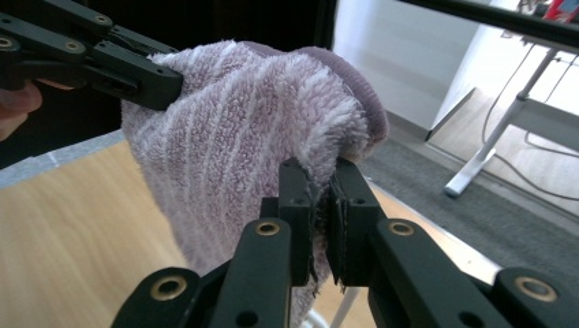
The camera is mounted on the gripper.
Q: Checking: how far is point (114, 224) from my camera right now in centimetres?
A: around 41.4 cm
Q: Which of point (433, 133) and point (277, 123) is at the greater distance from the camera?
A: point (433, 133)
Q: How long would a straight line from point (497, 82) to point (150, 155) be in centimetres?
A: around 250.2 cm
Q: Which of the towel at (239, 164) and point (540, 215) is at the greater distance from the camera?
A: point (540, 215)
